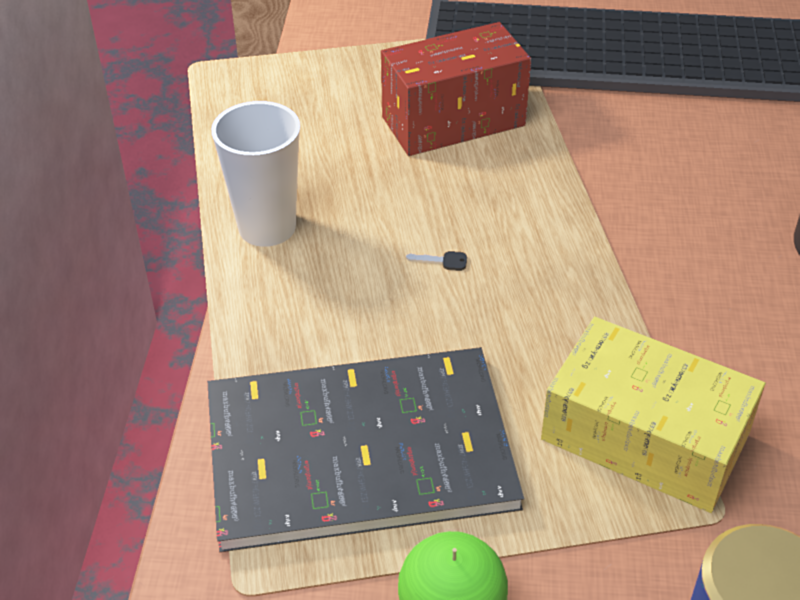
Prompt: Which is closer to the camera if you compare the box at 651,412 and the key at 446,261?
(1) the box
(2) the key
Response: (1)

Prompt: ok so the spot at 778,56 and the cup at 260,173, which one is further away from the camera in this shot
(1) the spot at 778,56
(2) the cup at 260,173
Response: (1)

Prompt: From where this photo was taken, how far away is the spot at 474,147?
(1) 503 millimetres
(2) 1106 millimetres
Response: (2)

